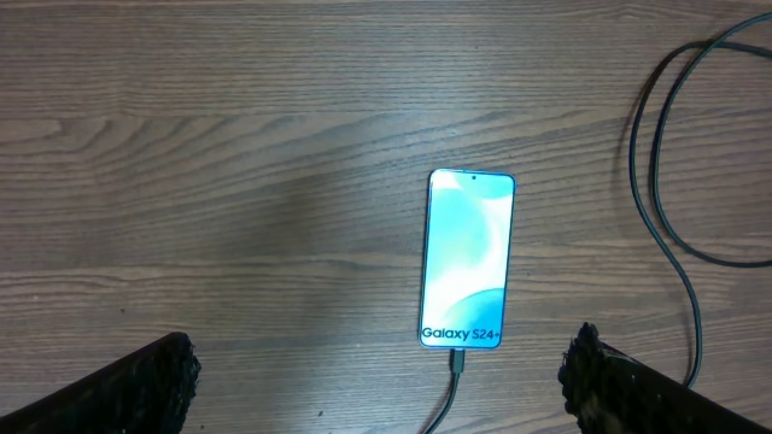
| the phone seen at column 471, row 194 depth estimate | 13.4 inches |
| the phone seen at column 471, row 194 grasp width | 2.9 inches |
